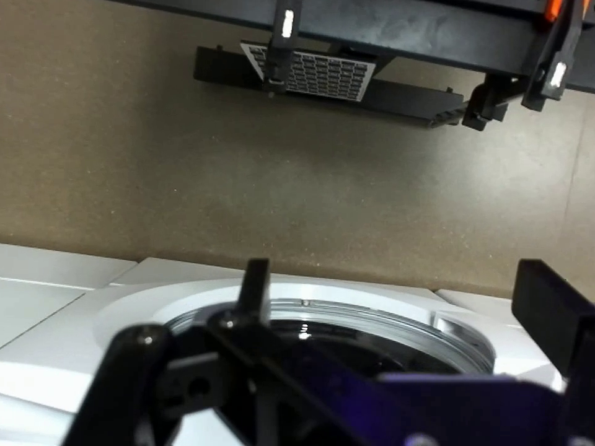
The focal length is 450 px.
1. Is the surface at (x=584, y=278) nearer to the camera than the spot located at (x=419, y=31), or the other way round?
The spot located at (x=419, y=31).
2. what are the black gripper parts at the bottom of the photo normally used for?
grabbing and holding things
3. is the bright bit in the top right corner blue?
no, it's orange
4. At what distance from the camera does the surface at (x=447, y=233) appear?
Its depth is about 1084 millimeters.
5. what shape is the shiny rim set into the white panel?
round, like a ring
